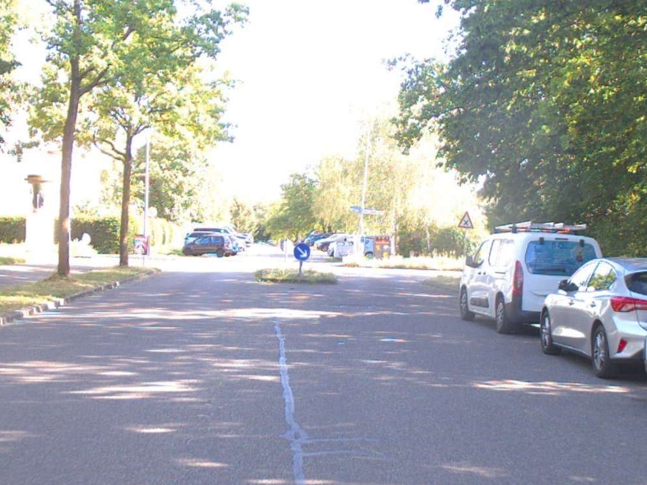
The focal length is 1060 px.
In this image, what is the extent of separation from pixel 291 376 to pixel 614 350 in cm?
390

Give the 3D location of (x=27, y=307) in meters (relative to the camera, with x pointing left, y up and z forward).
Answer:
(5.94, -1.23, 21.41)

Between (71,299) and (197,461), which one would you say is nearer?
(197,461)

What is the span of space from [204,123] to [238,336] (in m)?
24.5

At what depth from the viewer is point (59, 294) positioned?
25448 mm

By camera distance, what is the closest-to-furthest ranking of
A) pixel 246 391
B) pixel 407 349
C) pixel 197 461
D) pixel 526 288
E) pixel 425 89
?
pixel 197 461 < pixel 246 391 < pixel 407 349 < pixel 526 288 < pixel 425 89

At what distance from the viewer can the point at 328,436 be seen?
27.6 feet

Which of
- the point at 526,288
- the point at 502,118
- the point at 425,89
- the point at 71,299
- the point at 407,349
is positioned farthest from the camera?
the point at 425,89

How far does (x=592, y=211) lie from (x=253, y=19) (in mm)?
12462

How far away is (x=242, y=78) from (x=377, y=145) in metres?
31.2

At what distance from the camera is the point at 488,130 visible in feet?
94.7

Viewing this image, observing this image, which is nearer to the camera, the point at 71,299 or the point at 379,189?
the point at 71,299

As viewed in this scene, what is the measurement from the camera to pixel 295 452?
7.73 meters

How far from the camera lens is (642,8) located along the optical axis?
16165 millimetres

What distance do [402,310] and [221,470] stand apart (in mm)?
16953

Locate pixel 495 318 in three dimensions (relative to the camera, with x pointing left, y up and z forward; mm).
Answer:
(-3243, -1369, 19964)

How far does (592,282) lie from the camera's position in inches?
547

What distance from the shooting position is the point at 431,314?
2300cm

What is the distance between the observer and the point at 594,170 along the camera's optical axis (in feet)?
77.0

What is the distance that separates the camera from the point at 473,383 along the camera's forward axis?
11821mm

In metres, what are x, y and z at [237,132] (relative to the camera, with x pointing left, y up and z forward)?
(3.49, 4.29, 43.23)

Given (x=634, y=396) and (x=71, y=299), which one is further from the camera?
(x=71, y=299)

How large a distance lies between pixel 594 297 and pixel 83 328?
9052 mm
